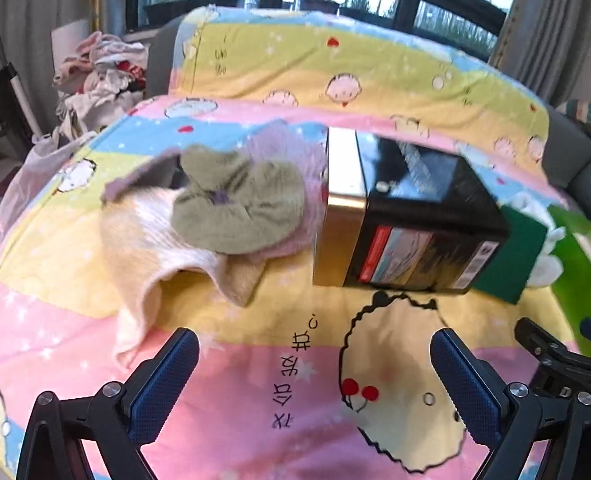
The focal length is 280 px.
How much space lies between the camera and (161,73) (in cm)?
50.2

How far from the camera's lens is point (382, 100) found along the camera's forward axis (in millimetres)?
529

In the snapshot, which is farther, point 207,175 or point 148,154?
point 148,154

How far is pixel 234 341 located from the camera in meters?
0.192

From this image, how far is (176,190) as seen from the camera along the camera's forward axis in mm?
251

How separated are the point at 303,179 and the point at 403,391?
171 mm

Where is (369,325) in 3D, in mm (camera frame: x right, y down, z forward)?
(58, 68, 208)

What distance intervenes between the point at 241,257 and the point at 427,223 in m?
0.137

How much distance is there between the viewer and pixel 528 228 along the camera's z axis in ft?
0.635

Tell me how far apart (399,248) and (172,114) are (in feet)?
1.468

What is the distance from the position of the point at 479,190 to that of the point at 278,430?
236 millimetres

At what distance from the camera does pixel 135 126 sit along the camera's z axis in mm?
386

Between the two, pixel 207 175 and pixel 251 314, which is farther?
pixel 251 314

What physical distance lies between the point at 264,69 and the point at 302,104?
114 mm

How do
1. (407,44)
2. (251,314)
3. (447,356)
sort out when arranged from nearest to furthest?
(447,356)
(251,314)
(407,44)

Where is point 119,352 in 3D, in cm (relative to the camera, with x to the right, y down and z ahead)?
(-12.7, 7.8, 15.8)

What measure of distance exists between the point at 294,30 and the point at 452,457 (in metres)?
0.703

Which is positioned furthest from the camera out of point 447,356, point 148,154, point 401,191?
point 148,154

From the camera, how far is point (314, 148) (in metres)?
0.214

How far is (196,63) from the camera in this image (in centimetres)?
48.7

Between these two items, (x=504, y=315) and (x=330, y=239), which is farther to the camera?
(x=504, y=315)

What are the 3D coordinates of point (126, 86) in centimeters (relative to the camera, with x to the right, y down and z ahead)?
(-41.1, -36.9, 50.1)

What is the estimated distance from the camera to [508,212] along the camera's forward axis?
0.200 metres
